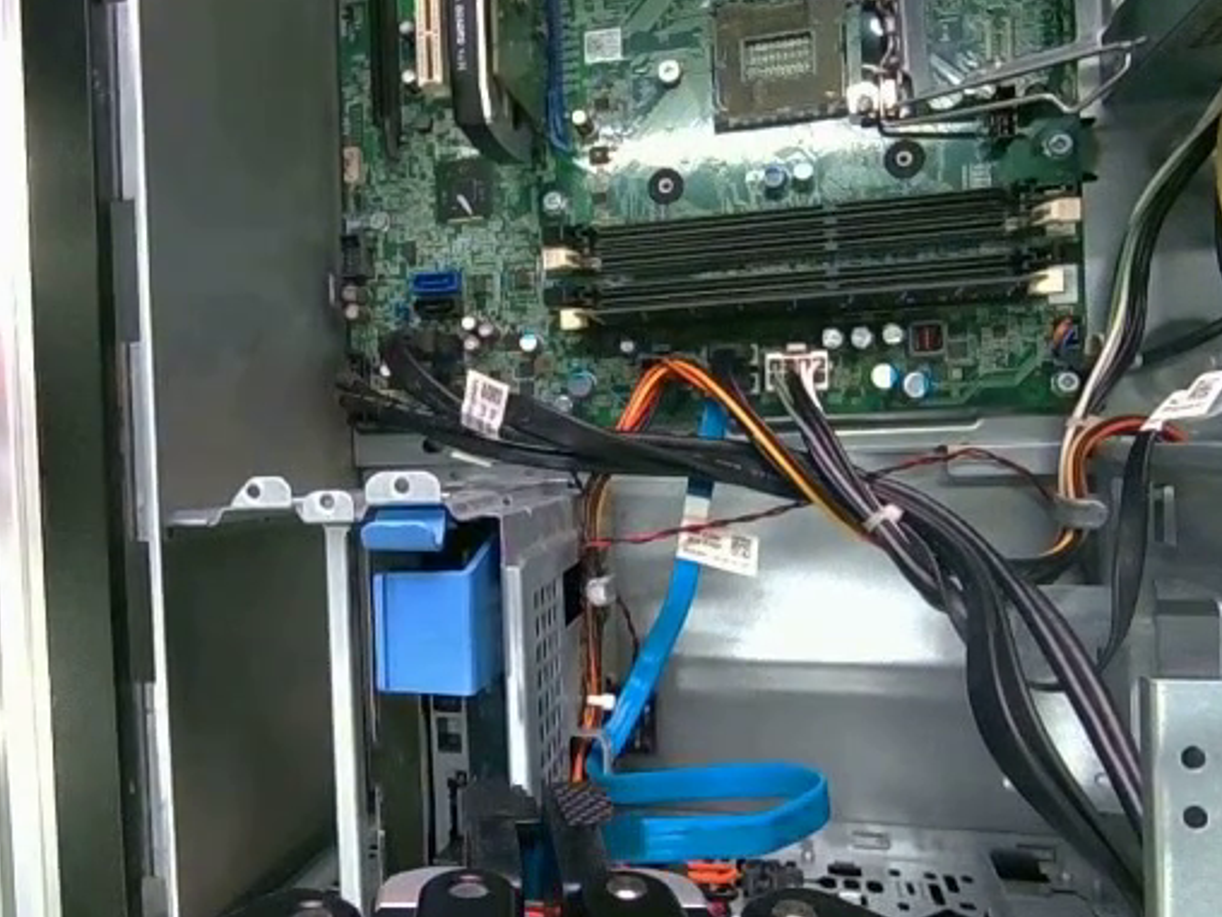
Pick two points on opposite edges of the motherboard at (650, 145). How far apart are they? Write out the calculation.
Actual size ≈ 25.0 cm
Edges: (342, 145), (1088, 145)
Size in pixels = 1088 − 342 = 746 px
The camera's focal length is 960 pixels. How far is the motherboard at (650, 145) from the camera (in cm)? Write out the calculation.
Distance from the camera = focal length × actual size ÷ size in pixels = 960 × 25.0 ÷ 746 = 32.2 cm
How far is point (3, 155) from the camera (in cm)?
43.6
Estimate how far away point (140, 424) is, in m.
0.215
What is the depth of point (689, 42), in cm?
32.4
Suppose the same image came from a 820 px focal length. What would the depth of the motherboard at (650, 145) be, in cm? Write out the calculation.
Distance from the camera = focal length × actual size ÷ size in pixels = 820 × 25.0 ÷ 746 = 27.5 cm
